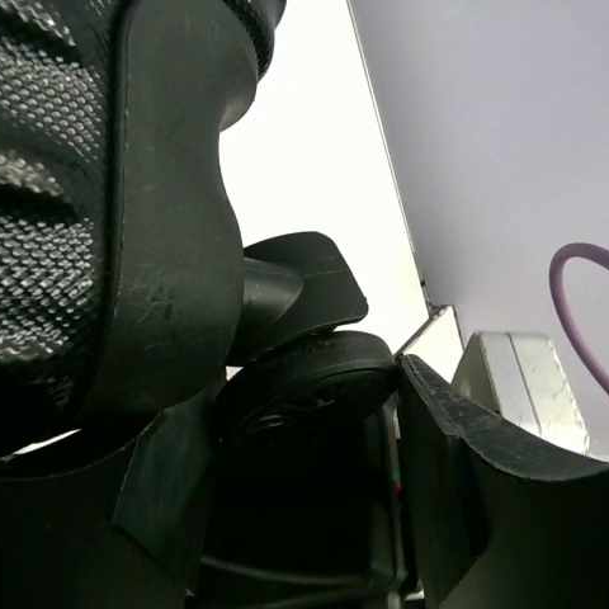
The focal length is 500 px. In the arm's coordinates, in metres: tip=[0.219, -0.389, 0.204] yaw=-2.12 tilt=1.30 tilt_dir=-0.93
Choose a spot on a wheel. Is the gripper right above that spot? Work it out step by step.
Wheel: pixel (322, 381)
Going straight down, the gripper lands at: (311, 361)
Gap right in the picture ≈ -0.019 m, after correcting for the viewing angle (in raw pixels, the point is right of the landing spot)
Gap up in the picture ≈ -0.008 m
Picture right, in the arm's axes = (cos(yaw), sin(yaw)) = (cos(-2.12), sin(-2.12)) = (-0.522, -0.853)
Picture up, in the arm's axes = (-sin(yaw), cos(yaw)) = (0.853, -0.522)
Move = gap right · picture right + gap up · picture up = -0.019 · (-0.522, -0.853) + (-0.008) · (0.853, -0.522) = (0.003, 0.020) m
New position = tip + move = (0.219, -0.389) + (0.003, 0.020) = (0.222, -0.369) m
Length of the move = √(0.003² + 0.020²) = 0.02022 m
Lined up (within 0.02 m)? 0.02022 ≥ 0.02, so no
